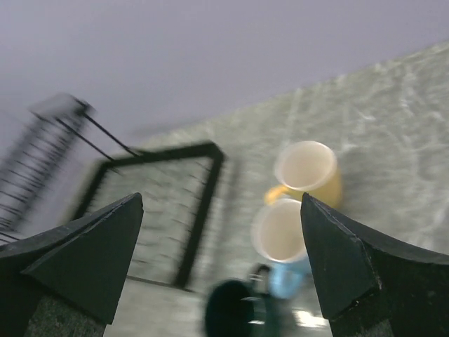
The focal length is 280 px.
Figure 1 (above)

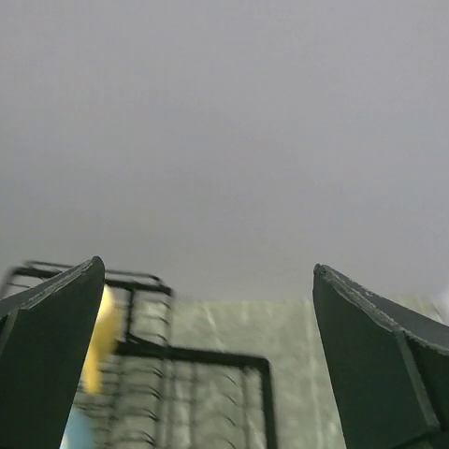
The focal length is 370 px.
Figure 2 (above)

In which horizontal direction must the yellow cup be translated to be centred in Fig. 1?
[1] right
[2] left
[2]
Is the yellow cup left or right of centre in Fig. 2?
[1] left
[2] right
[1]
